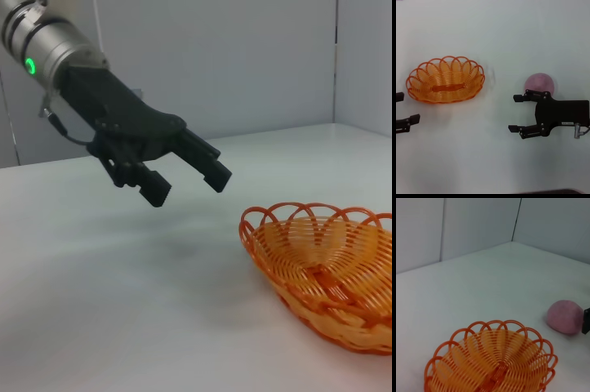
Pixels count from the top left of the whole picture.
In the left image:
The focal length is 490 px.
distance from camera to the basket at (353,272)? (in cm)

36.2 cm

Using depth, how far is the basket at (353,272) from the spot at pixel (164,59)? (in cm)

53.6 cm

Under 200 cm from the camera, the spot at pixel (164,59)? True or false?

True

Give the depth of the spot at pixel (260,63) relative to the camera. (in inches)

32.8 in

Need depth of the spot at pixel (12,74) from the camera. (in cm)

103.7 cm

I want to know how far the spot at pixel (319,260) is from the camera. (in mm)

381 mm

